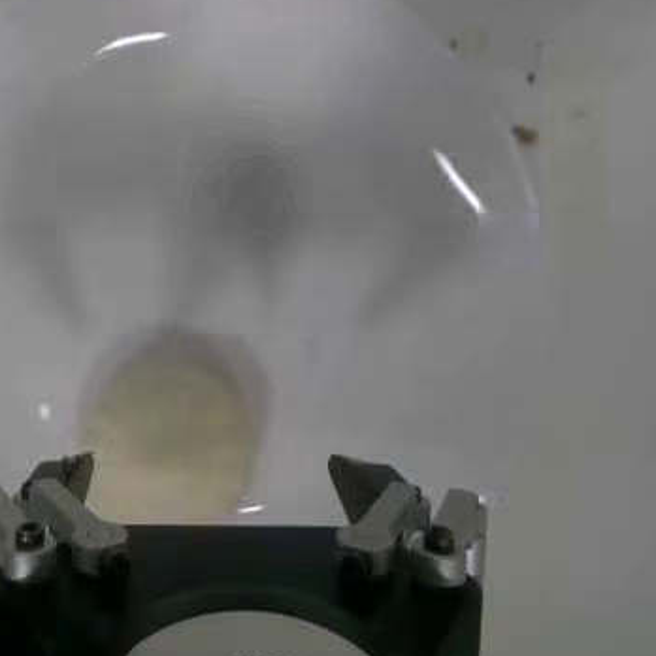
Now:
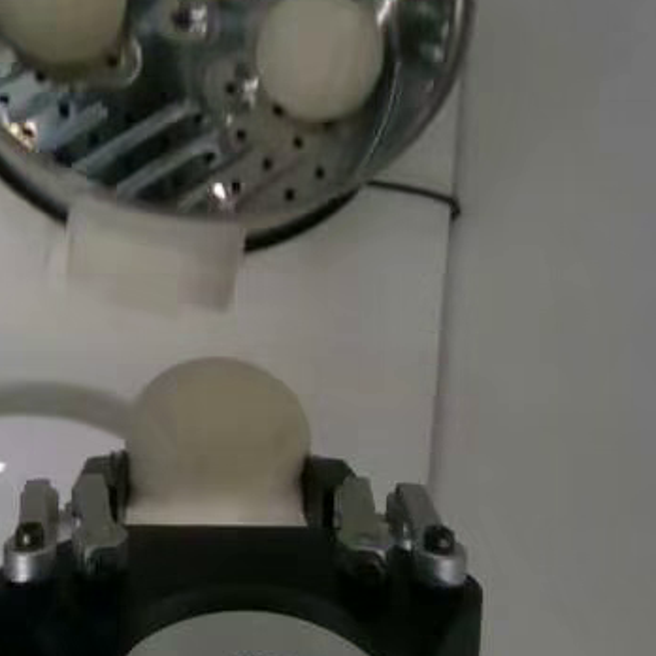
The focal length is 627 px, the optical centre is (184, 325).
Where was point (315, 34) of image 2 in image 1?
out of view
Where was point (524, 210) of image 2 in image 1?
out of view
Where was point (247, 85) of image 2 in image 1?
out of view
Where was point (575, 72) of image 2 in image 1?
out of view
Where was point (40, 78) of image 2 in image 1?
out of view
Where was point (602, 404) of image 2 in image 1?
out of view
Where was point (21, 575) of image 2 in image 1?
on the gripper
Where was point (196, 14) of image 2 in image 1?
out of view
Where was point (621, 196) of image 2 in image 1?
out of view
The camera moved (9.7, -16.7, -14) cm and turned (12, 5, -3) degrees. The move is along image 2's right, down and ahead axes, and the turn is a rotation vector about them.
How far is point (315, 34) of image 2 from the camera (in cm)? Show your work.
Match in image 1: out of view, so can't triangulate
Depth ≈ 33.8 cm
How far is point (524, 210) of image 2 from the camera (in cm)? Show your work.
Match in image 1: out of view, so can't triangulate
Depth ≈ 56.0 cm
